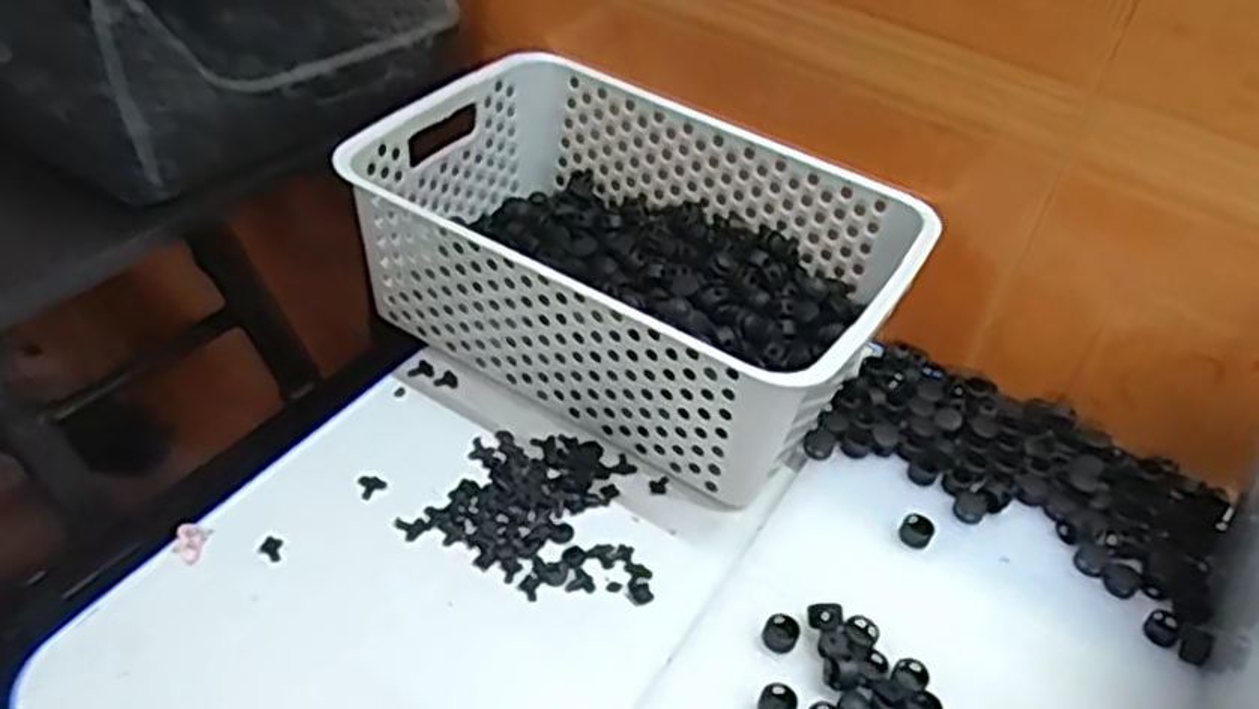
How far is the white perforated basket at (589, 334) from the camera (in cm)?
63.4
